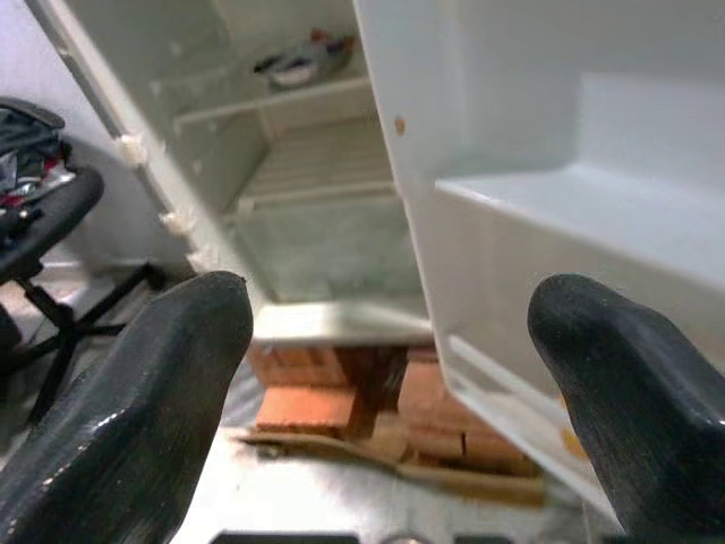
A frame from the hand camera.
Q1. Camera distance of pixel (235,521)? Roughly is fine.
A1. Estimated at 33 inches.

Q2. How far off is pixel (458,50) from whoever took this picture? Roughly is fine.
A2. Depth: 14 inches.

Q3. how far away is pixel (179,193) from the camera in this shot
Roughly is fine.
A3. Maybe 27 inches.

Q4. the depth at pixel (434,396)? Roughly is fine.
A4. Roughly 29 inches from the viewpoint.

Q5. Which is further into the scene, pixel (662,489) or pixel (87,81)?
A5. Pixel (87,81), by depth.

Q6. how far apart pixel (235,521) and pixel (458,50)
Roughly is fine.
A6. About 34 inches apart.

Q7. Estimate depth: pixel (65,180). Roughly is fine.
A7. Depth: 42 inches.

